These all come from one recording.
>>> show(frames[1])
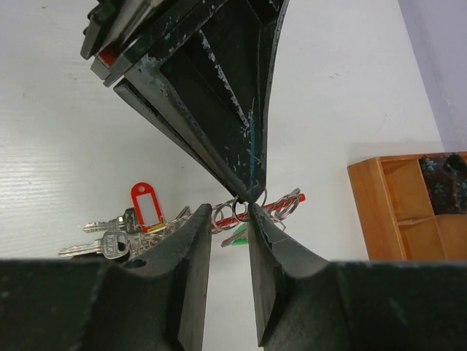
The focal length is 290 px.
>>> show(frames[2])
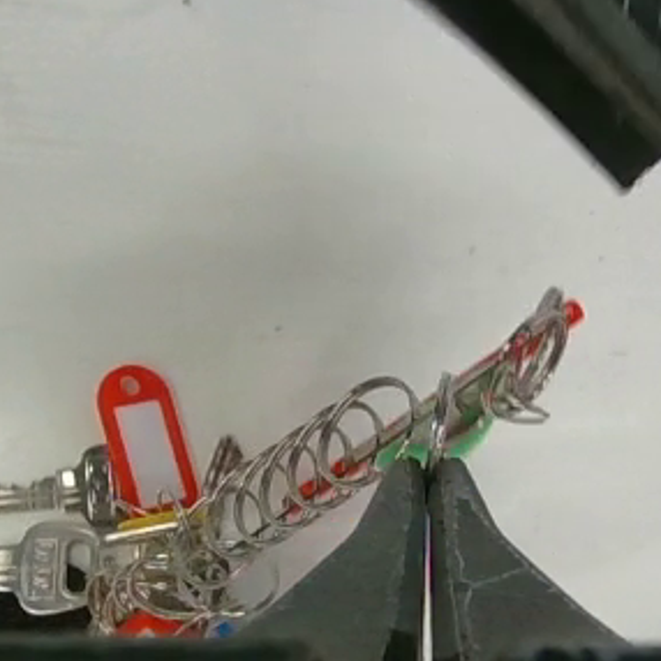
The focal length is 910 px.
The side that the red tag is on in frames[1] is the left.
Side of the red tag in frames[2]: left.
